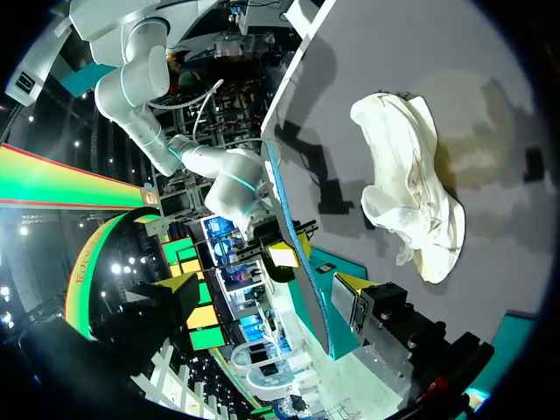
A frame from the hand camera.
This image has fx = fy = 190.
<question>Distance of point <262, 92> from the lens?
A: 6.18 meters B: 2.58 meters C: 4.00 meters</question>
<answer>B</answer>
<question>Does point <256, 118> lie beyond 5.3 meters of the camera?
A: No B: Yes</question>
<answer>A</answer>
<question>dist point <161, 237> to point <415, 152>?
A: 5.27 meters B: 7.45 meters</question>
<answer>B</answer>
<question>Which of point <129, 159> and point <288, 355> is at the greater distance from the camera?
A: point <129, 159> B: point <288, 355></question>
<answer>A</answer>
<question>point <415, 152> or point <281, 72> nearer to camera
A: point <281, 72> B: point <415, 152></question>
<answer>B</answer>
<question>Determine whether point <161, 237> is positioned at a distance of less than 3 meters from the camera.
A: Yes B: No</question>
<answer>B</answer>
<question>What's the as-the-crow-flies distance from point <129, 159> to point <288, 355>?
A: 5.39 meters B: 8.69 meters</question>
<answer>B</answer>
